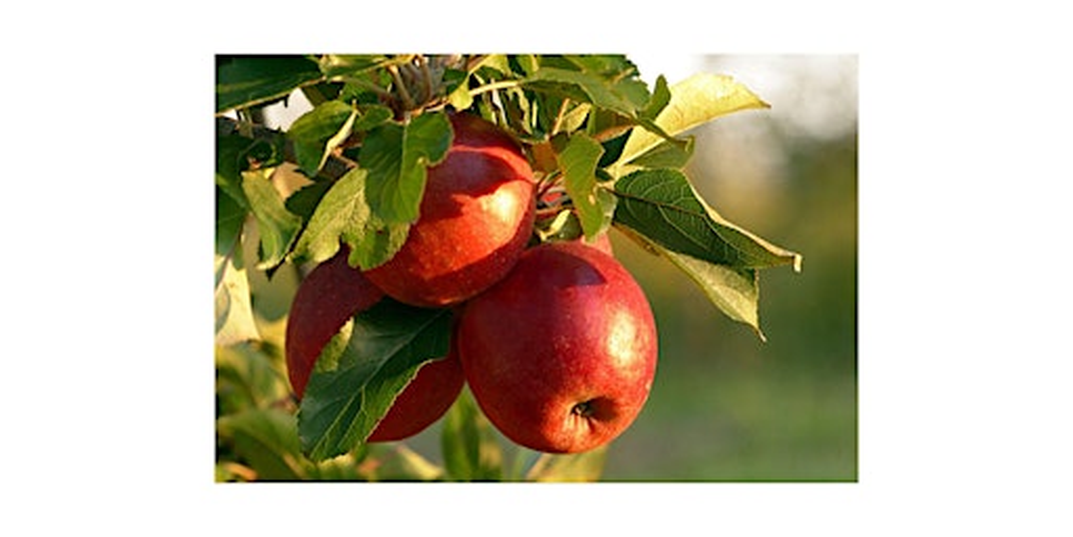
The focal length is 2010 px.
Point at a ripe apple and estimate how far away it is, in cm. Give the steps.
Pixel: (560, 349)
Edges: (545, 452), (577, 242)
Span in the image = sqrt((577 - 545)^2 + (452 - 242)^2) = 212 px
Real span ≈ 7.6 cm
Distance from the camera = focal length * real span / span in the image = 2010 * 7.6 / 212 = 72.1 cm
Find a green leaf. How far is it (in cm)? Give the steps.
Pixel: (690, 223)
Edges: (615, 185), (799, 269)
Span in the image = sqrt((799 - 615)^2 + (269 - 185)^2) = 202 px
Real span ≈ 7.4 cm
Distance from the camera = focal length * real span / span in the image = 2010 * 7.4 / 202 = 73.6 cm
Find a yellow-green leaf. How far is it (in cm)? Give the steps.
Pixel: (692, 110)
Edges: (619, 158), (742, 84)
Span in the image = sqrt((742 - 619)^2 + (158 - 84)^2) = 144 px
Real span ≈ 5.5 cm
Distance from the camera = focal length * real span / span in the image = 2010 * 5.5 / 144 = 76.8 cm
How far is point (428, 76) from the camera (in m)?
0.70
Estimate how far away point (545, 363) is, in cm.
71.6
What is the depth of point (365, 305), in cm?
73.6
